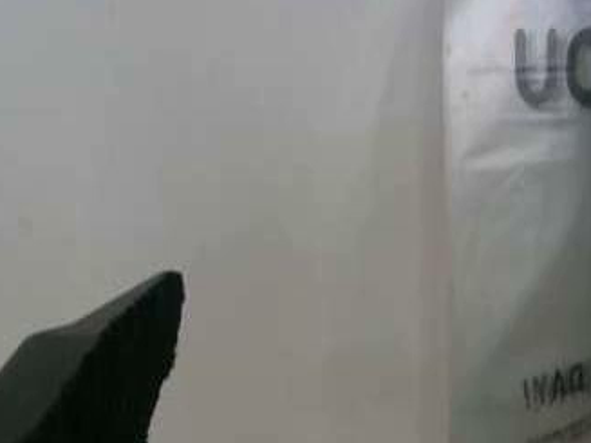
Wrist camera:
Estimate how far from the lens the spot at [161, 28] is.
approx. 12.9 inches

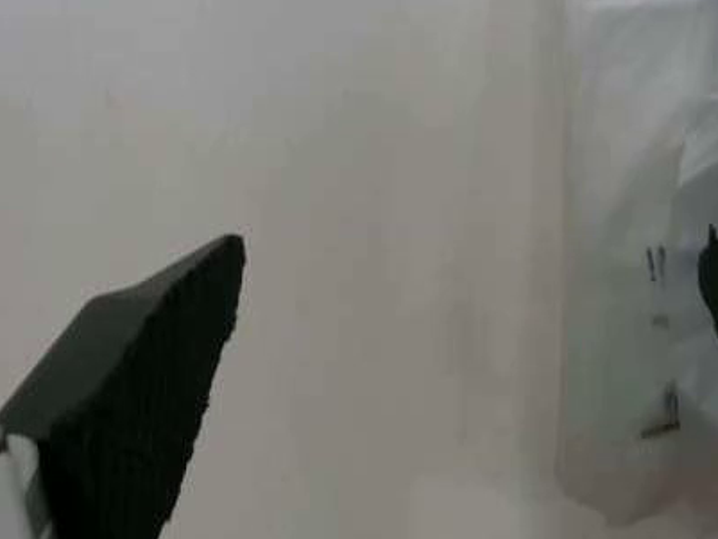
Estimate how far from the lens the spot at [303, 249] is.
approx. 12.6 inches

